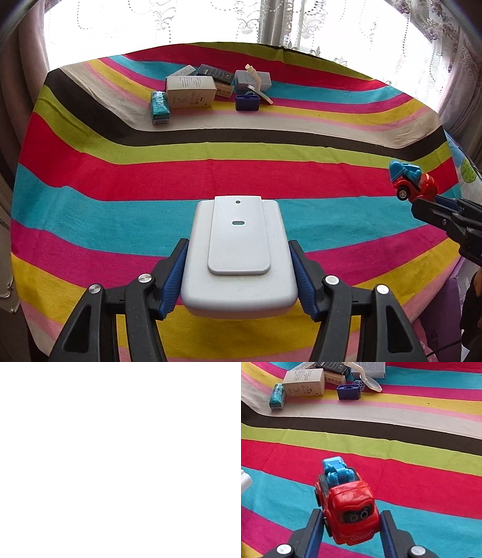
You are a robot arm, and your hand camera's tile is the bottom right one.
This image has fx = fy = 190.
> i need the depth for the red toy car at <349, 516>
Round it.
About 10 cm.
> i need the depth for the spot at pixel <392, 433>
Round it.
About 30 cm.
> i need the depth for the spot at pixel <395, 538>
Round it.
About 8 cm.
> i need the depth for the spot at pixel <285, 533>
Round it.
About 19 cm.
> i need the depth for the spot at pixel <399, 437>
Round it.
About 29 cm.
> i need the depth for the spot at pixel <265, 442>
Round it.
About 32 cm.
